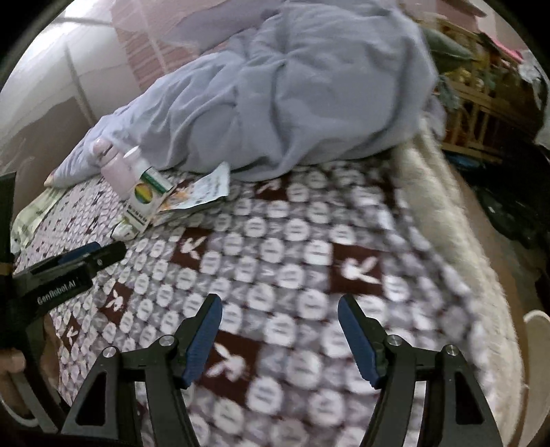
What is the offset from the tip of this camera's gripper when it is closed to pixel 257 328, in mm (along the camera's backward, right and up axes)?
(-36, -17, -34)

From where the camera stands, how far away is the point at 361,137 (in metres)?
0.20

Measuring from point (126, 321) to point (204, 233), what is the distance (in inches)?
6.12

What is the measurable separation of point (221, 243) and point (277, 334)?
0.13 m

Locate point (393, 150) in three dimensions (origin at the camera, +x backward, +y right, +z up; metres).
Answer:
(-0.204, 0.136, 0.109)

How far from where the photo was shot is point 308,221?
0.23 meters

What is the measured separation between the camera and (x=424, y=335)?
12.2 centimetres

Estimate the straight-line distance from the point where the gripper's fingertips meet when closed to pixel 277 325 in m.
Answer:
0.04

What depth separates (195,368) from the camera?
69mm

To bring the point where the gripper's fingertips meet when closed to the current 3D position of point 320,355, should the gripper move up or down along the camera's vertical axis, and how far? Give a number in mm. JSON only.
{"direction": "down", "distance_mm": 46}

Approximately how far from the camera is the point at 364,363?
71mm

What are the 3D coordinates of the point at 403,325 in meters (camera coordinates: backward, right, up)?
(-0.134, 0.097, -0.063)

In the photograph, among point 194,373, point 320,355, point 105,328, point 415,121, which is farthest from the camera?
point 105,328

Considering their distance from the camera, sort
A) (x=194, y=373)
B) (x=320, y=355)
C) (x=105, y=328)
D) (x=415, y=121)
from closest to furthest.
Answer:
(x=194, y=373) < (x=320, y=355) < (x=415, y=121) < (x=105, y=328)

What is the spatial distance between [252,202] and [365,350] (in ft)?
0.74

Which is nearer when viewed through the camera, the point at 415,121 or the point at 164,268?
the point at 415,121

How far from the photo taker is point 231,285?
8.06 inches

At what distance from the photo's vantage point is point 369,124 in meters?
0.19

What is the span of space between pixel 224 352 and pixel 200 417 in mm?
63

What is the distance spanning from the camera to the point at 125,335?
7.46 inches

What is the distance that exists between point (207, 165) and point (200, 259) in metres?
0.15

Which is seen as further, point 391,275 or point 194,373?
point 391,275

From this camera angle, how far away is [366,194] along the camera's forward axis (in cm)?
20.7

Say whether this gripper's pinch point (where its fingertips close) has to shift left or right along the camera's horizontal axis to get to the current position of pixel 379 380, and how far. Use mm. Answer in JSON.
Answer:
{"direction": "right", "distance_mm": 36}

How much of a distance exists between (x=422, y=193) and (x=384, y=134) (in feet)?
0.27

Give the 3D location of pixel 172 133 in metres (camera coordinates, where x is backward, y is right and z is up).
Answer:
(-0.286, -0.173, 0.182)

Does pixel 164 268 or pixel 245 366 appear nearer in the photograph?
pixel 245 366
